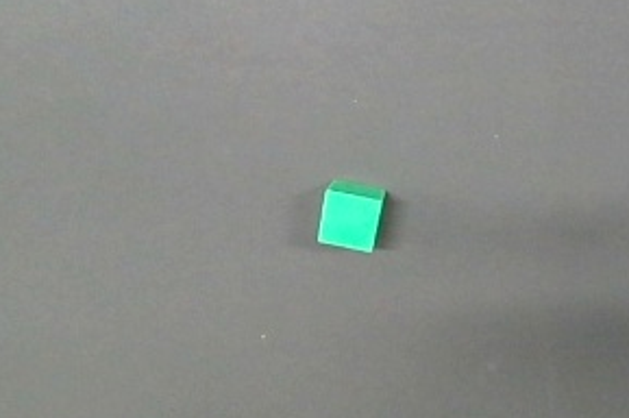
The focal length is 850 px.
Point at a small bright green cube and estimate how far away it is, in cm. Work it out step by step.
Location: (351, 218)
Endpoints: (345, 246), (357, 184)
Size in pixels = sqrt((357 - 345)^2 + (246 - 184)^2) = 63 px
Actual size: about 4.2 cm
Depth = focal length * actual size / size in pixels = 850 * 4.2 / 63 = 56.7 cm
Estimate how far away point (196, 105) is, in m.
0.563
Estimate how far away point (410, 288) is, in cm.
58.2
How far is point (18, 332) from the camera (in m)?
0.589
